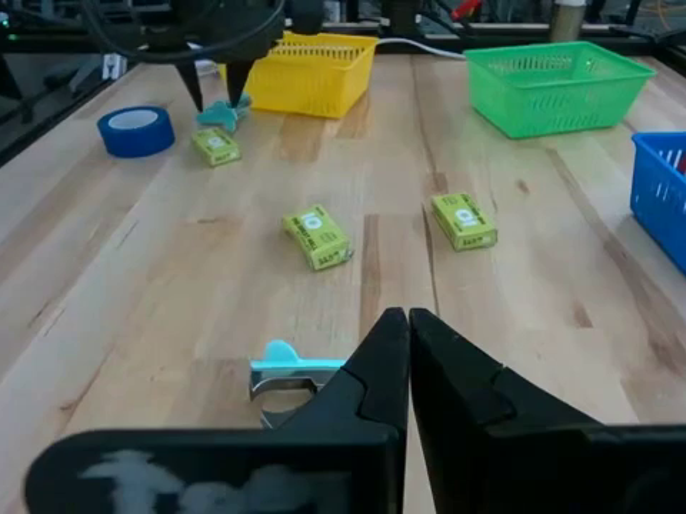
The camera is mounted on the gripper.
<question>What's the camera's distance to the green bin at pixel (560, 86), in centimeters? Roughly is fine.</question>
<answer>40</answer>
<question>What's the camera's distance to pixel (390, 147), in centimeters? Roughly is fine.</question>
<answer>43</answer>
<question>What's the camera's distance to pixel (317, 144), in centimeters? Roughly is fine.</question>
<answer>44</answer>
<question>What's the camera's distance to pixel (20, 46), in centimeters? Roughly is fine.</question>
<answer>71</answer>
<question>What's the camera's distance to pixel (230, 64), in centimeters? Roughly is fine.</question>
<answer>42</answer>
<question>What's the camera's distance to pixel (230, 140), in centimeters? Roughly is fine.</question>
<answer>42</answer>
